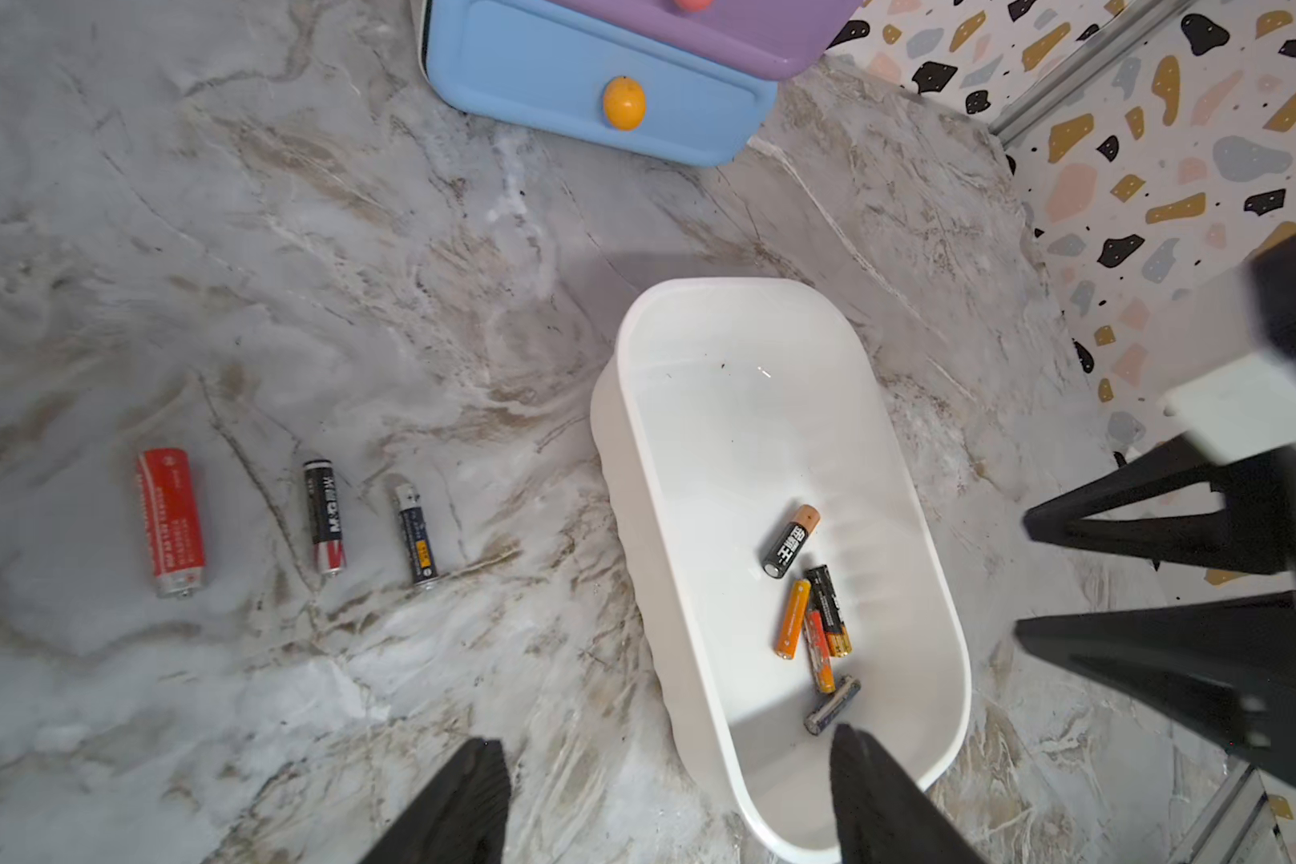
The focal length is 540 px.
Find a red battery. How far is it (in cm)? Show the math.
Location: (170, 510)
Edges: (160, 448), (183, 595)
Size in pixels = sqrt((183 - 160)^2 + (595 - 448)^2) = 149 px
Real size: about 4.8 cm
Depth = focal length * real size / size in pixels = 540 * 4.8 / 149 = 17.4 cm
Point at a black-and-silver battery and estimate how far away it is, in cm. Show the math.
Location: (320, 470)
Edges: (317, 459), (332, 574)
Size in pixels = sqrt((332 - 317)^2 + (574 - 459)^2) = 116 px
Real size: about 4.2 cm
Depth = focal length * real size / size in pixels = 540 * 4.2 / 116 = 19.6 cm
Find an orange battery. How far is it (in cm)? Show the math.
Location: (801, 587)
Edges: (783, 657), (803, 581)
Size in pixels = sqrt((803 - 783)^2 + (657 - 581)^2) = 79 px
Real size: about 4.2 cm
Depth = focal length * real size / size in pixels = 540 * 4.2 / 79 = 28.7 cm
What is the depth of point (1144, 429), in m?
0.63
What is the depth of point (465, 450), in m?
0.25
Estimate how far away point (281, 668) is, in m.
0.20
